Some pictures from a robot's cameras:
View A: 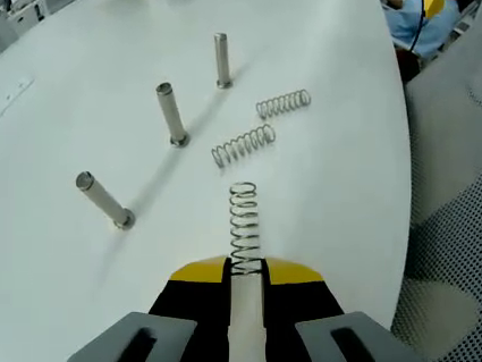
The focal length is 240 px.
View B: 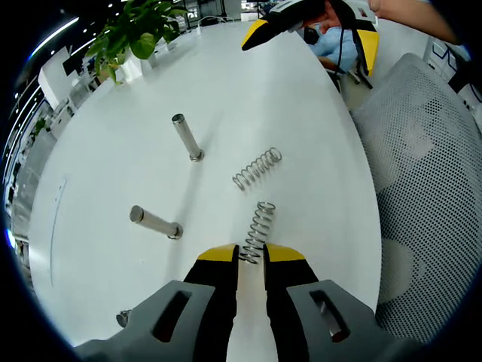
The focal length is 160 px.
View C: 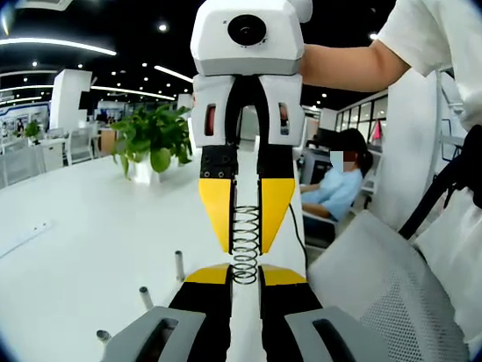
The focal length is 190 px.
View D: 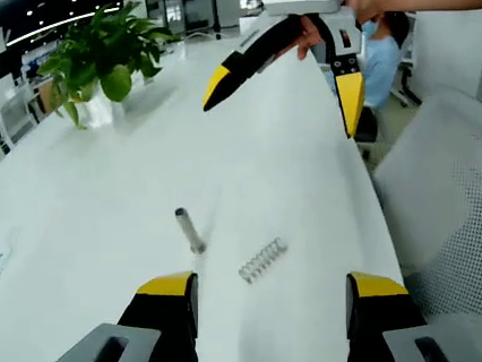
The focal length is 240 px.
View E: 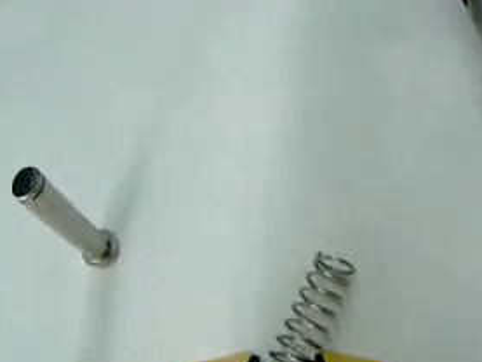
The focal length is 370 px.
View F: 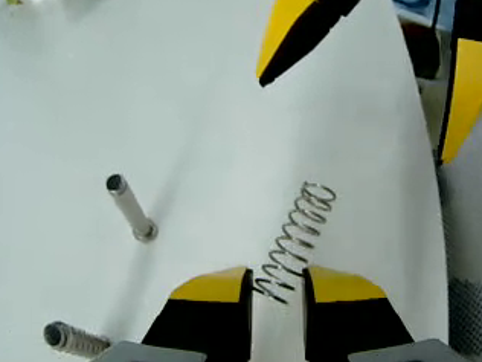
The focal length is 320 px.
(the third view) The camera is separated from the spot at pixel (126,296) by 20cm.
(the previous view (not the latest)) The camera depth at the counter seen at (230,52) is 20cm.
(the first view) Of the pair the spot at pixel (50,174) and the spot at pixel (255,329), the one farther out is the spot at pixel (50,174).
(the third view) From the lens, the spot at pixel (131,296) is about 20cm away.
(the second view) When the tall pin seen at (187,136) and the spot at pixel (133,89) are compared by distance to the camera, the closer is the tall pin seen at (187,136).
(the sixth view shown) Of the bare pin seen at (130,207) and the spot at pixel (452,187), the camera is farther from the spot at pixel (452,187).
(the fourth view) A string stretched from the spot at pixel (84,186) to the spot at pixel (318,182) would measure 38cm.
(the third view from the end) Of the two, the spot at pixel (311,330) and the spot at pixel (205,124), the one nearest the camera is the spot at pixel (311,330).
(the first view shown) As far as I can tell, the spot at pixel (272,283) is 9cm from the camera.
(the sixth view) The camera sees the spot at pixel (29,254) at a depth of 19cm.
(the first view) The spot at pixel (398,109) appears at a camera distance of 22cm.
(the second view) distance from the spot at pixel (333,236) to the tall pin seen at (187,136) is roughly 16cm
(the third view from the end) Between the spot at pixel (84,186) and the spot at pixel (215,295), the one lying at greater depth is the spot at pixel (84,186).
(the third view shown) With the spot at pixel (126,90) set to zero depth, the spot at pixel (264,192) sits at -486cm.
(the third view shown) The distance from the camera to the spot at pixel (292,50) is 9cm.
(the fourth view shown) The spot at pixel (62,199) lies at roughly 34cm from the camera.
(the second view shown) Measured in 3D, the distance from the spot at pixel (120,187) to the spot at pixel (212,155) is 13cm.
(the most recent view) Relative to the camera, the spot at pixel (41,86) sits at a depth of 29cm.
